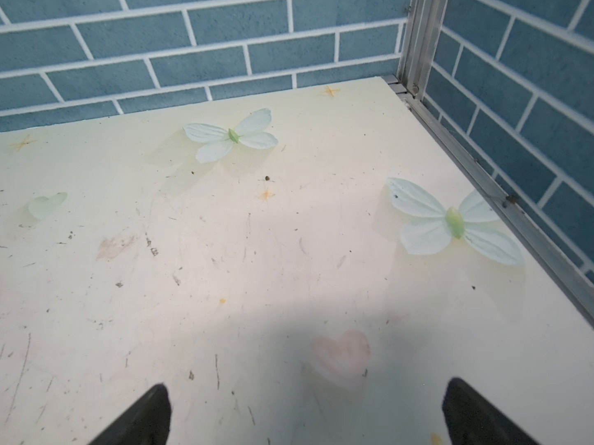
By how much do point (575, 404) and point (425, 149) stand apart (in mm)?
211

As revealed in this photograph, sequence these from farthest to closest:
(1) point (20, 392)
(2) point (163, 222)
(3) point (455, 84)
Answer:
(3) point (455, 84) → (2) point (163, 222) → (1) point (20, 392)

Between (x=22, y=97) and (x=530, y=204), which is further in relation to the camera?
(x=22, y=97)

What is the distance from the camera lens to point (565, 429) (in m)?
0.13

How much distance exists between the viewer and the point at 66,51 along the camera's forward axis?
342 mm

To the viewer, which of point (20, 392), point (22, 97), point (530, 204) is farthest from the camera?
point (22, 97)

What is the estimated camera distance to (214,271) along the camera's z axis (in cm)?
20.2

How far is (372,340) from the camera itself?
0.16 meters

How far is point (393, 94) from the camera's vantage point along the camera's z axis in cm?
34.9

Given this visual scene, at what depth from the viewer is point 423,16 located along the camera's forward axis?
1.189 feet

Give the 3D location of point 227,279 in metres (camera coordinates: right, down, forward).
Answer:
(-0.049, 0.038, 0.197)

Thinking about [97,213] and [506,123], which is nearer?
[97,213]

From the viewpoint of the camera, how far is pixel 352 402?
14.3 cm

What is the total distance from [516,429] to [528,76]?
0.887 ft

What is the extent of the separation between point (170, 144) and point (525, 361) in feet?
1.15

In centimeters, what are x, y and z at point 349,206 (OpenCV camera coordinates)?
(4.4, -1.2, 23.5)

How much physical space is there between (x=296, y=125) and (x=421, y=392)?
0.27 metres

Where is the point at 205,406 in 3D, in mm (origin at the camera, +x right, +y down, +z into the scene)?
(-50, 93, 147)

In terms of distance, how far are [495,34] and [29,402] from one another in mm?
459

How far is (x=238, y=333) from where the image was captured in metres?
0.17

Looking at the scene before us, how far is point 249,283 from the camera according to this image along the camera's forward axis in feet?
0.64

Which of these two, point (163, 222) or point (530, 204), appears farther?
point (530, 204)

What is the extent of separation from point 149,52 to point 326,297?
358 mm
